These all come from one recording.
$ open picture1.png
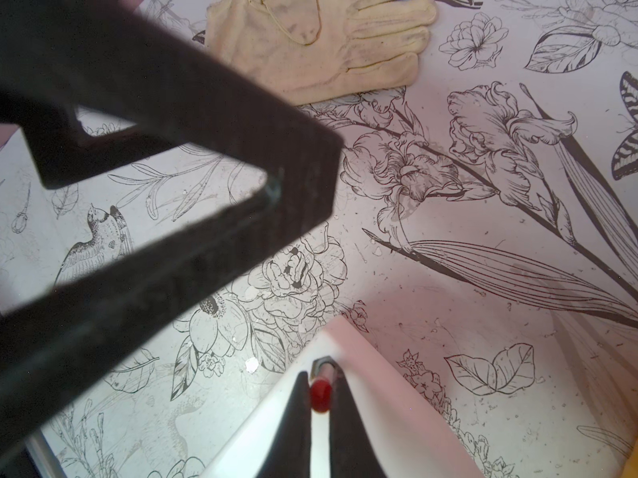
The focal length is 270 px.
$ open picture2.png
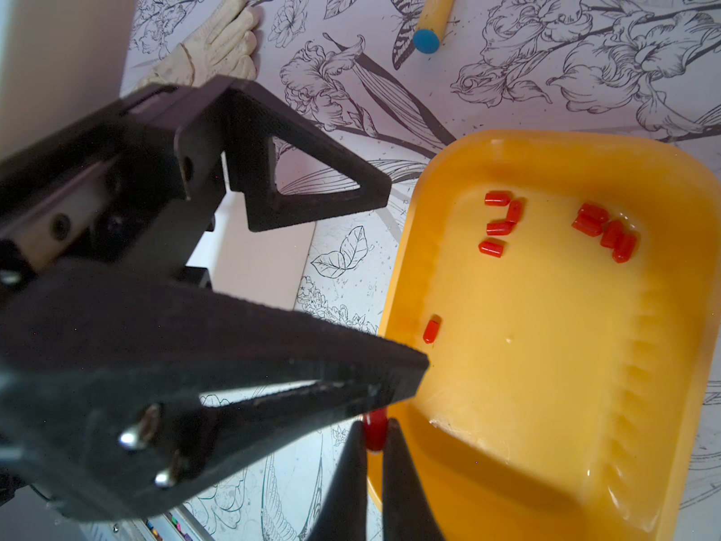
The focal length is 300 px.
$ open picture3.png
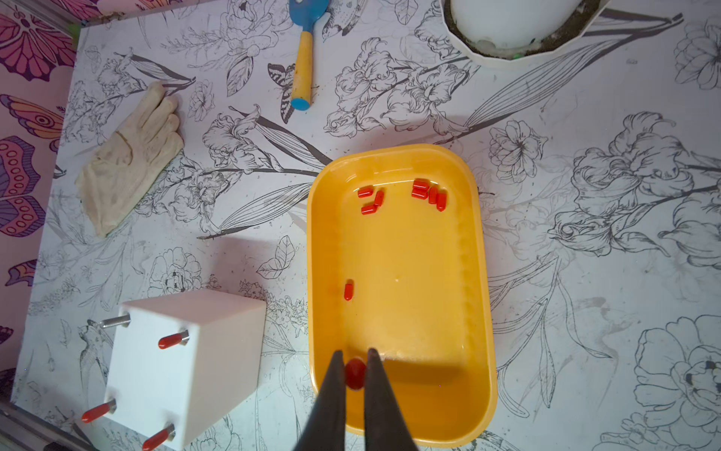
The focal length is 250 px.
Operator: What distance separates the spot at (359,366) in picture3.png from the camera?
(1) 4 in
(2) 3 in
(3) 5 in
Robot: (1)
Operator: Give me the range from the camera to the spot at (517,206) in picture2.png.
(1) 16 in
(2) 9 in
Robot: (2)
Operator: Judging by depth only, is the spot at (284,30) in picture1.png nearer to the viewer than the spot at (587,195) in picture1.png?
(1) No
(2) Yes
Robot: (1)
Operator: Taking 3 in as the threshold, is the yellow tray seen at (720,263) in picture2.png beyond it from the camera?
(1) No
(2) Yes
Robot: (2)
